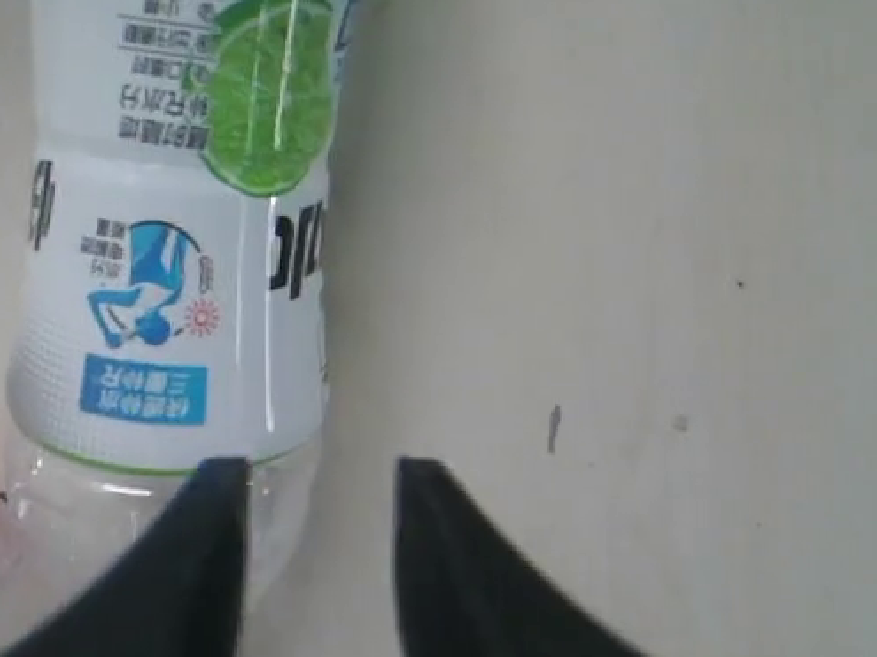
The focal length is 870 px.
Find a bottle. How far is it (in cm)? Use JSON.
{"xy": [192, 23], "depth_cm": 14.1}
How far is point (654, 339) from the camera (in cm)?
21.7
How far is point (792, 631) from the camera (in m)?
0.237
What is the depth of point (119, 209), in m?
0.151
